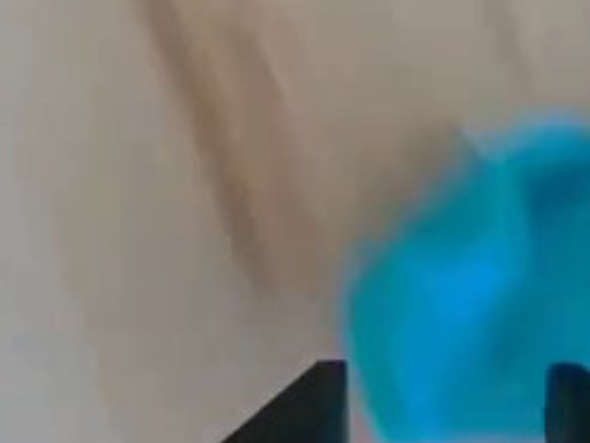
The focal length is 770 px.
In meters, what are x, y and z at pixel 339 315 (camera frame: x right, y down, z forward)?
(0.009, 0.018, 0.150)

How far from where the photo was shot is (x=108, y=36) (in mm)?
144

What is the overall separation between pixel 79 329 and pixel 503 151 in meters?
0.087

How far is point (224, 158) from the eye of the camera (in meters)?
0.146

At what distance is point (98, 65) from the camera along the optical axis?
0.145 meters

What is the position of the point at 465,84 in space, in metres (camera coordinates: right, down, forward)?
(0.032, -0.026, 0.144)

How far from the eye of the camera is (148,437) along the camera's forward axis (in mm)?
157

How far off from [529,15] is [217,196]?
6.7cm

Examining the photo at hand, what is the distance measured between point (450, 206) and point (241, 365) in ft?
0.169

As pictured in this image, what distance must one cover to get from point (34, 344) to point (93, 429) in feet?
0.067

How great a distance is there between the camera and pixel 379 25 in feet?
0.470

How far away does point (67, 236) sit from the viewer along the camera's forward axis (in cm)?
15.0

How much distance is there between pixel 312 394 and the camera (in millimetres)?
87

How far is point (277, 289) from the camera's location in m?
0.150

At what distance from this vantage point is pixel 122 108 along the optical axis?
146 mm

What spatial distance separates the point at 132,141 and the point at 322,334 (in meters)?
0.051

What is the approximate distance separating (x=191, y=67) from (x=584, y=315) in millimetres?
84

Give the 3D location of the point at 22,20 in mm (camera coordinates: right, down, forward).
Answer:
(-47, -35, 144)
